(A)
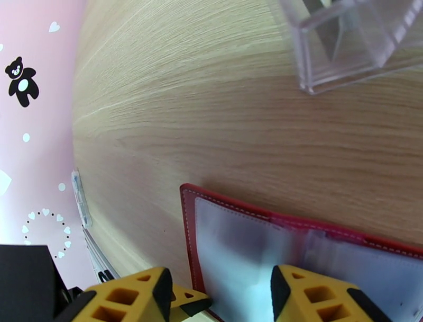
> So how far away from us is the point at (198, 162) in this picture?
12.9 centimeters
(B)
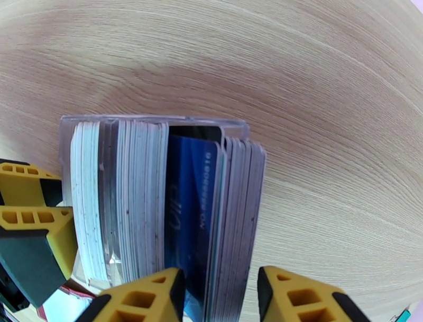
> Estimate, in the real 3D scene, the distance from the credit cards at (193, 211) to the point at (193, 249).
1.6 centimeters
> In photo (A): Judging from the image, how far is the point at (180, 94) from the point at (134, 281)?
10.7 centimeters
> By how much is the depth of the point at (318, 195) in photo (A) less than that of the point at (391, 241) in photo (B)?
9.0 centimeters
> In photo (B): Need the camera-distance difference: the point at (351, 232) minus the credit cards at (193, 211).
8.2 centimeters
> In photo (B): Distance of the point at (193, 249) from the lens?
8.4 centimeters
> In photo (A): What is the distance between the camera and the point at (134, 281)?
7.2 centimeters
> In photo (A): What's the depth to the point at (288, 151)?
8.9 centimeters
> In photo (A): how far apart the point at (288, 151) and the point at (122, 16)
23.2 centimeters
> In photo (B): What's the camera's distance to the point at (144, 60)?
13.7 centimeters
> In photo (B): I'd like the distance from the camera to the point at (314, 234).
16.2 centimeters
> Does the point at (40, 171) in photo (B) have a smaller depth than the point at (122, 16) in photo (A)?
Yep
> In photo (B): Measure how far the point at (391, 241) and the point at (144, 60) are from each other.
28.9 centimeters
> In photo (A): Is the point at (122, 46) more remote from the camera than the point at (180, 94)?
Yep
